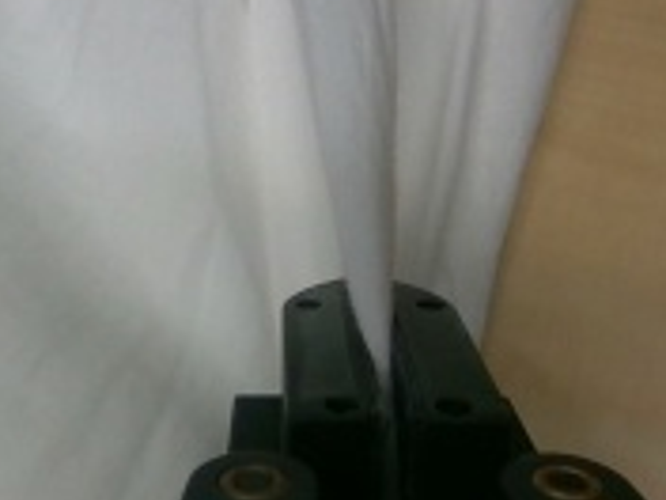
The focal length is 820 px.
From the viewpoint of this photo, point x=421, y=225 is 118 mm away.
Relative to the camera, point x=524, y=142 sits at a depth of 127 mm.
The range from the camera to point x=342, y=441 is 76 mm.
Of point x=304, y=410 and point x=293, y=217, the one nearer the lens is point x=304, y=410.
